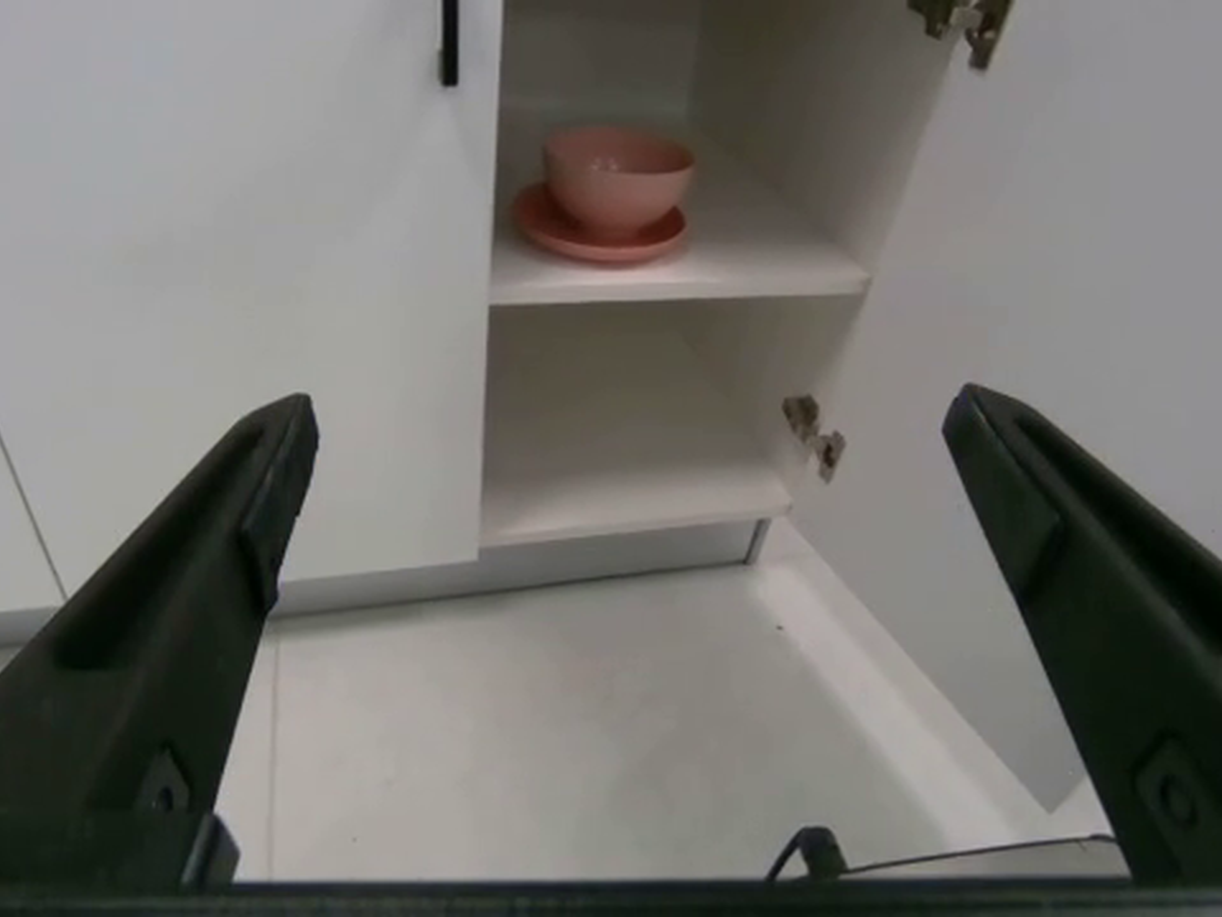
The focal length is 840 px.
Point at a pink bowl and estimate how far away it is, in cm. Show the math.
Location: (635, 177)
Edges: (548, 182), (688, 182)
Apparent span = 688 - 548 = 140 px
True span: about 12.2 cm
Distance from the camera = focal length * true span / apparent span = 840 * 12.2 / 140 = 73.2 cm
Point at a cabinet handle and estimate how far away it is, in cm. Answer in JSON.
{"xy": [446, 64], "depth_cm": 52.3}
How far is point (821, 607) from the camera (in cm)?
96.6
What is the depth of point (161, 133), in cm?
52.3
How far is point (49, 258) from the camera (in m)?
0.555
